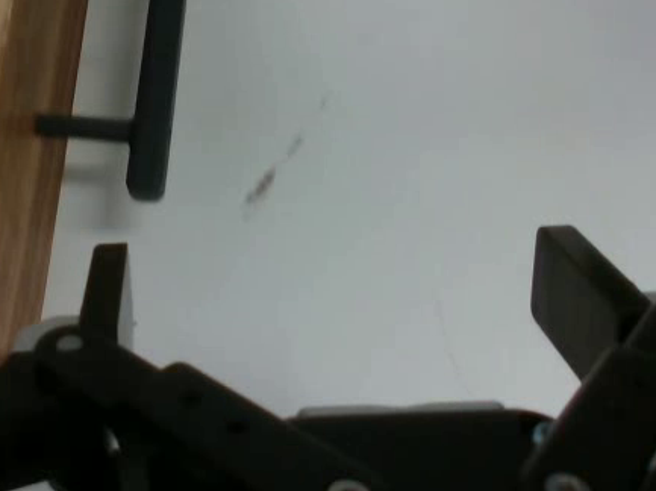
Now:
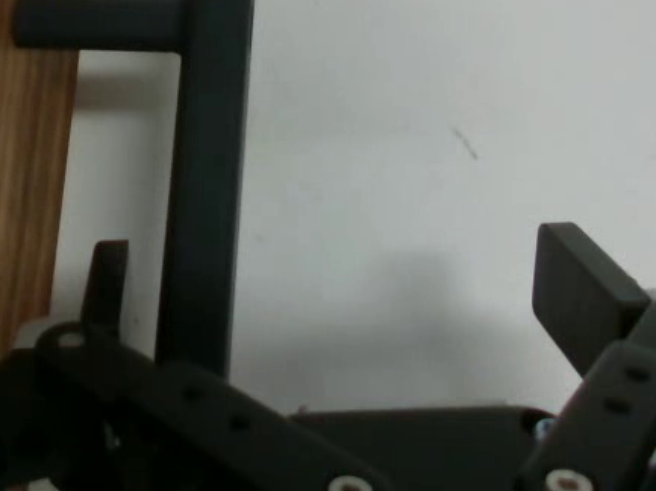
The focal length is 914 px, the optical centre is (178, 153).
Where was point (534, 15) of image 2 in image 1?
out of view
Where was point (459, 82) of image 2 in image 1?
out of view
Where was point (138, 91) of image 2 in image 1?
out of view
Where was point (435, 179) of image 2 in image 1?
out of view
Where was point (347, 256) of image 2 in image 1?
[246, 19]
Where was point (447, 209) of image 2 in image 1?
out of view
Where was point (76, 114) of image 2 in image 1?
out of view
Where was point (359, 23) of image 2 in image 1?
out of view
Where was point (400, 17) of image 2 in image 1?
out of view
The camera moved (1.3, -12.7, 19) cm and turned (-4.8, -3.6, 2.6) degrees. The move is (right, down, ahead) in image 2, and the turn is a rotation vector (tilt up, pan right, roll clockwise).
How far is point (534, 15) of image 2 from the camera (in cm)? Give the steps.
In image 1: out of view, so can't triangulate
Depth ≈ 24.3 cm
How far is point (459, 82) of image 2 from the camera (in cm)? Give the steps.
In image 1: out of view, so can't triangulate
Depth ≈ 24.1 cm
